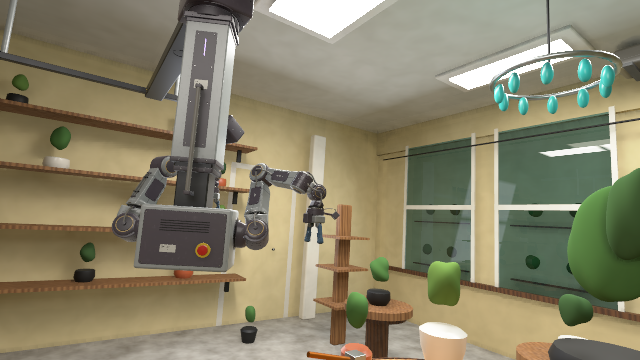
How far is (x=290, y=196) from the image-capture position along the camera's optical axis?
217.37 inches

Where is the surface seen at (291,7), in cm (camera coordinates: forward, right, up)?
(282.2, -24.2, 146.4)

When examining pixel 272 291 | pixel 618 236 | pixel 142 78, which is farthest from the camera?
pixel 272 291

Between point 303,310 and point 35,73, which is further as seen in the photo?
point 303,310

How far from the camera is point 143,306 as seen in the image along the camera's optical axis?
4.20 metres

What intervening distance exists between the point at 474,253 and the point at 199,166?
456.0 centimetres

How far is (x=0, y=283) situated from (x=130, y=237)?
348.1 centimetres

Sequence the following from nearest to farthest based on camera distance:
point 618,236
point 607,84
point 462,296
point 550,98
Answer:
point 618,236
point 607,84
point 550,98
point 462,296

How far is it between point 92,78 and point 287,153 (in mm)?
3424

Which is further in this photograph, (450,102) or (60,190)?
(450,102)

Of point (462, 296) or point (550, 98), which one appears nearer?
point (550, 98)

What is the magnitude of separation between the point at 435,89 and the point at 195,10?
387.5cm

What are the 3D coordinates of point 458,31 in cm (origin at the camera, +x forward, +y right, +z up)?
(312.0, 129.9, 139.3)

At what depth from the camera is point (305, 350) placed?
158.17 inches

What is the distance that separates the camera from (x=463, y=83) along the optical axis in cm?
407.2

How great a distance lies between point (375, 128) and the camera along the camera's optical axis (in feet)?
21.07

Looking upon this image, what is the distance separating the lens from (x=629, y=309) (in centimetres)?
343.5

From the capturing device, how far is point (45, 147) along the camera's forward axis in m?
3.76

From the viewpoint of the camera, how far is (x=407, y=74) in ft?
13.34

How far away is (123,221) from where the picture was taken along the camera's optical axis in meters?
1.14

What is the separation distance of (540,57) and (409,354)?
362.6 cm

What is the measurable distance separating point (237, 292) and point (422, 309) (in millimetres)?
2921

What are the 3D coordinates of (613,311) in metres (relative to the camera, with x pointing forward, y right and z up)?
(3.392, 2.993, -1.341)
